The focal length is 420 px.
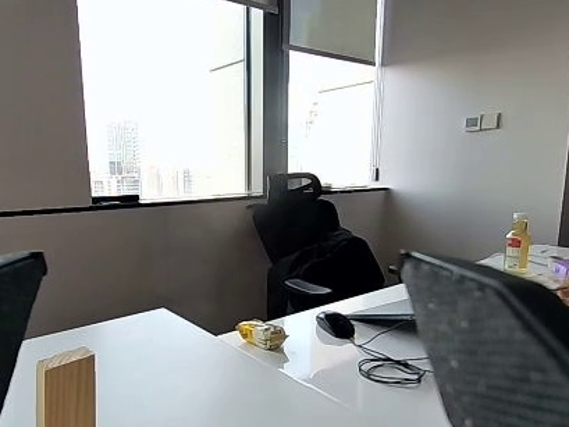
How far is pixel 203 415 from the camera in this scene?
59.9 cm

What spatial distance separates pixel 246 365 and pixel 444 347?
72.9cm

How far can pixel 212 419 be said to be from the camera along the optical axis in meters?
0.588

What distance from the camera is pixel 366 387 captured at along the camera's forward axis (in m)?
0.706

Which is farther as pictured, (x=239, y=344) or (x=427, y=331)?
(x=239, y=344)

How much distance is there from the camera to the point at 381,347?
0.862 metres

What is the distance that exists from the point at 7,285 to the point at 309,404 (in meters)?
0.645

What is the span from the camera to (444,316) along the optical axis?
0.270 feet

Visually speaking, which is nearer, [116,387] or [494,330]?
[494,330]

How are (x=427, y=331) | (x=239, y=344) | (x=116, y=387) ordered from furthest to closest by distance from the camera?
(x=239, y=344)
(x=116, y=387)
(x=427, y=331)

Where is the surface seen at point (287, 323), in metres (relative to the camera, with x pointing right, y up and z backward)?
(0.005, -0.254, -0.967)

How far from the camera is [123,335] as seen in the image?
85.5cm

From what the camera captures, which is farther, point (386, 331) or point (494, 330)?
point (386, 331)

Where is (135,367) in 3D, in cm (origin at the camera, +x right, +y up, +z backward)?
(-26.9, -28.0, -72.3)

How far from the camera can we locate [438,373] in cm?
8.4

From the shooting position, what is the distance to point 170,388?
0.662 m

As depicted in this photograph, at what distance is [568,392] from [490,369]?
0.045 feet

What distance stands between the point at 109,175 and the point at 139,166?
0.147 meters

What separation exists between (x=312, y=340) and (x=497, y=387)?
33.20 inches

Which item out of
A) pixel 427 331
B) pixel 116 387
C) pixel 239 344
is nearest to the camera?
pixel 427 331

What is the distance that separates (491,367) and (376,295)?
3.833ft

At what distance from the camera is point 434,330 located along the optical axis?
86 millimetres

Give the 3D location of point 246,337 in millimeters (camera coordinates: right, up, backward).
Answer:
(-78, -255, -849)
